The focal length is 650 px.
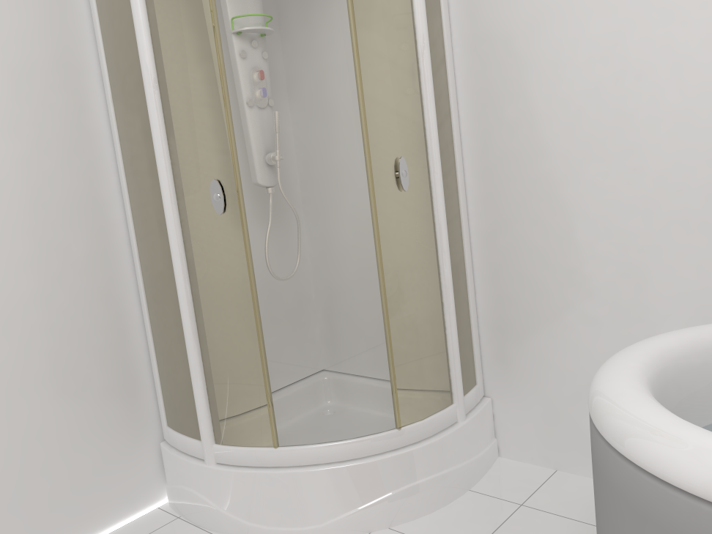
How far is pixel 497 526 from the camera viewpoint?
6.72 feet

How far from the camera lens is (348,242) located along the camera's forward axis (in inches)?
110

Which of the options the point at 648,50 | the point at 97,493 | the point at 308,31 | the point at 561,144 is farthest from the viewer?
the point at 308,31

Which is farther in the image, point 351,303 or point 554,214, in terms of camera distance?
point 351,303

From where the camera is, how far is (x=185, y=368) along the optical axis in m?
2.18

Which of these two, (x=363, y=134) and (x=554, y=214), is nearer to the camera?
(x=363, y=134)

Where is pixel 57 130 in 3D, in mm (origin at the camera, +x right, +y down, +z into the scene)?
(-985, -449, 2130)

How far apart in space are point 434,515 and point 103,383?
1.22 m

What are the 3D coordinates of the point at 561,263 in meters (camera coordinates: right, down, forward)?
(0.69, -0.01, 2.18)

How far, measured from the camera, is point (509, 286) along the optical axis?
7.65 feet

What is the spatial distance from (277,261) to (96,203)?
84 centimetres

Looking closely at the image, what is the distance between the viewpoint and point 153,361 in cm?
235

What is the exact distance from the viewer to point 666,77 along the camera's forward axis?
1867 millimetres

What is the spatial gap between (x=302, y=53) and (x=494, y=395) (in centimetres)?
161

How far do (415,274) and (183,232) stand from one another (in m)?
0.76

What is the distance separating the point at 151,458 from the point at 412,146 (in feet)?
4.86

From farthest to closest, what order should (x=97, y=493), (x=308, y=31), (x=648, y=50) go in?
(x=308, y=31)
(x=97, y=493)
(x=648, y=50)

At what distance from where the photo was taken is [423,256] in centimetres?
214

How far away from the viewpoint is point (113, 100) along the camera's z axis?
2199 mm

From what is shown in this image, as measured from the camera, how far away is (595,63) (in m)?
1.99

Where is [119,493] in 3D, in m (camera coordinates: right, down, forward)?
(-0.84, 0.81, 2.32)

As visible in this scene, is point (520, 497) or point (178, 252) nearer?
point (178, 252)

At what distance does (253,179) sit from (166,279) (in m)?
0.58
